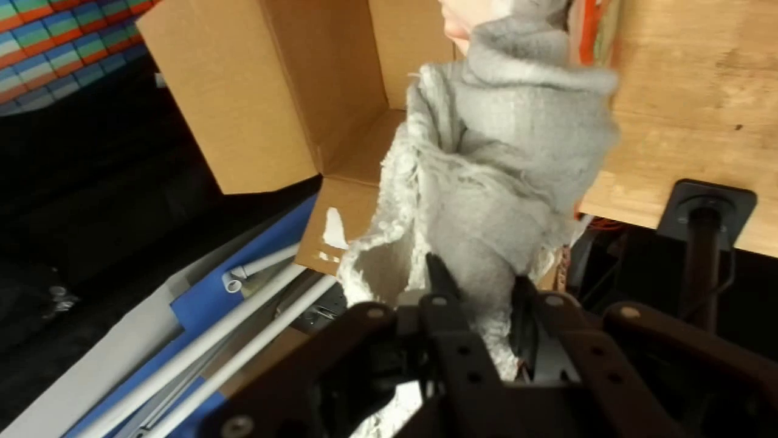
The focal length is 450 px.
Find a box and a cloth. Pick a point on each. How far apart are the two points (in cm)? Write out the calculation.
Box: at (287, 70), depth ≈ 44.4 cm
Cloth: at (506, 135), depth ≈ 15.1 cm
Difference in the image plane ≈ 18.6 cm
Depth difference = 44.4 - 15.1 = 29.3 cm
Distance = √(difference in the image plane² + depth difference²) = √(18.6² + 29.3²) = 34.7 cm
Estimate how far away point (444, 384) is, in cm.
8.6
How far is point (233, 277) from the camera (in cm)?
123.8
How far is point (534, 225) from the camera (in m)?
0.147
